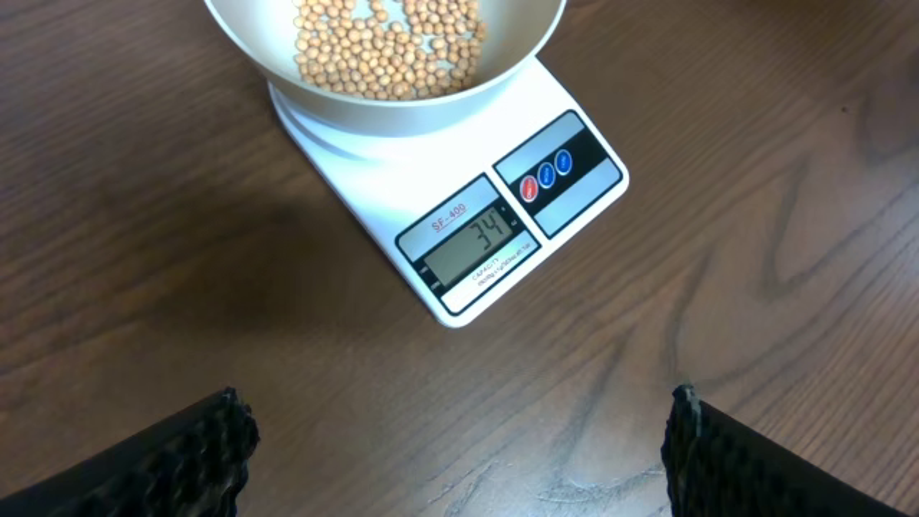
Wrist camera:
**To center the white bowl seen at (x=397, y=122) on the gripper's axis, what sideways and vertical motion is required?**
Left 30 millimeters; up 34 millimeters.

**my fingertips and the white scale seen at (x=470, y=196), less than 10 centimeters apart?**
no

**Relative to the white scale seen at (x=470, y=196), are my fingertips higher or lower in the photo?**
Lower.

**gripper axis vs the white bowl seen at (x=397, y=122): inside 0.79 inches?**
no

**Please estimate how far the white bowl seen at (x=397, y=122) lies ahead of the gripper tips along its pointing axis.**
Approx. 145 millimeters.

